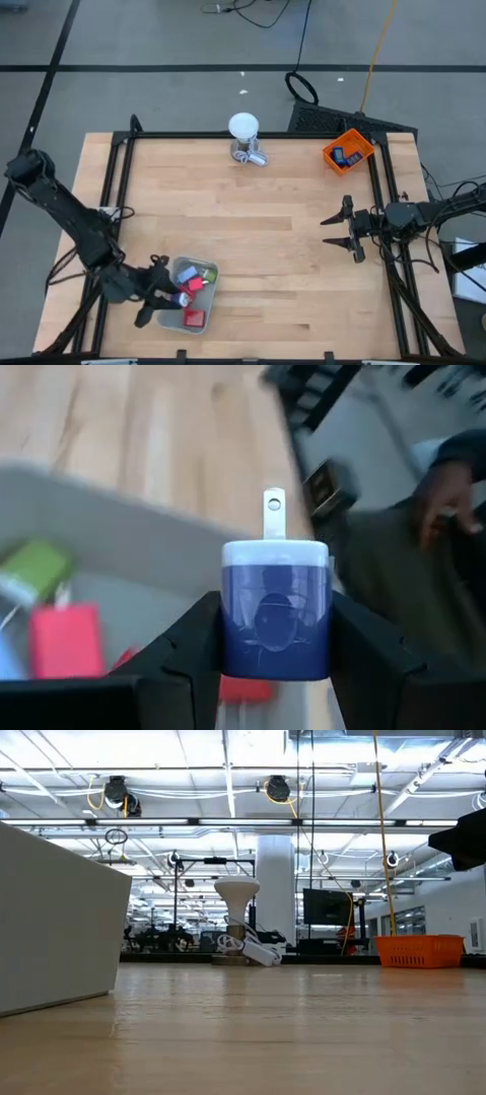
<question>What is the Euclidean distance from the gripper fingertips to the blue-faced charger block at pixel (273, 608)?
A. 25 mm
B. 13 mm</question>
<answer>A</answer>
